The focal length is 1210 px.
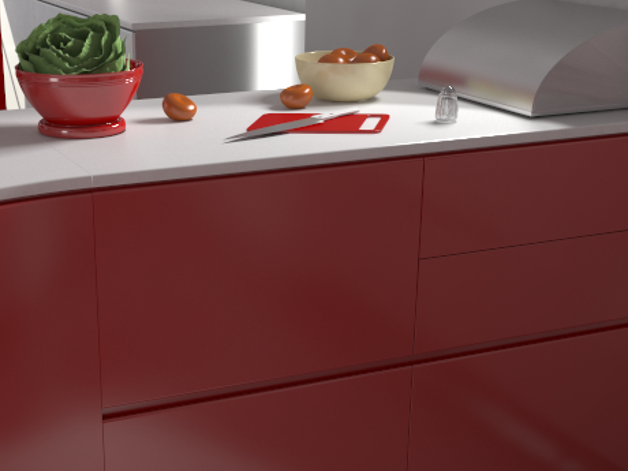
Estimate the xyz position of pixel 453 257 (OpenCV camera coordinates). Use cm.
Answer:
(25, 4, 223)

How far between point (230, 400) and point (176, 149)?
1.45 ft

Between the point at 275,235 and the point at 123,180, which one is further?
the point at 275,235

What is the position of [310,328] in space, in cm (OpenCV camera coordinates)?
(-1, 16, 212)

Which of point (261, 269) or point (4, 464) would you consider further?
point (261, 269)

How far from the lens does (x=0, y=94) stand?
262 inches

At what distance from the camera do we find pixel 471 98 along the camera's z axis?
2.50m

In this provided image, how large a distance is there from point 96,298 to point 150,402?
226 mm

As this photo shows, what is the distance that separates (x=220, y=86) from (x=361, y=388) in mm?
2005

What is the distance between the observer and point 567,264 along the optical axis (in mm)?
2351

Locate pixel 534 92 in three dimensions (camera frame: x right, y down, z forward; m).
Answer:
(0.41, -0.26, 2.33)

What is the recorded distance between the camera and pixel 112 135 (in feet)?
7.07

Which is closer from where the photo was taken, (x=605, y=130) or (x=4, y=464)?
(x=4, y=464)

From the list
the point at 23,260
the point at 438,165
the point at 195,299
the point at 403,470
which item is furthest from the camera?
the point at 403,470

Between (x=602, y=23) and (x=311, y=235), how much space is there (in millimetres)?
761

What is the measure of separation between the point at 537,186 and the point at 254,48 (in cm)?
194

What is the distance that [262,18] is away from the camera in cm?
403

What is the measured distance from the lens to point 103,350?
1949 millimetres

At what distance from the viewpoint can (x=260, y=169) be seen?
78.7 inches

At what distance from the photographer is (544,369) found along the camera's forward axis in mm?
2397

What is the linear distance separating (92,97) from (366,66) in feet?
1.99

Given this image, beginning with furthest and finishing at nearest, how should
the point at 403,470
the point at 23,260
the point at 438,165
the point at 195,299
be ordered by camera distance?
1. the point at 403,470
2. the point at 438,165
3. the point at 195,299
4. the point at 23,260

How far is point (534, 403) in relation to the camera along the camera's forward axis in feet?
7.91
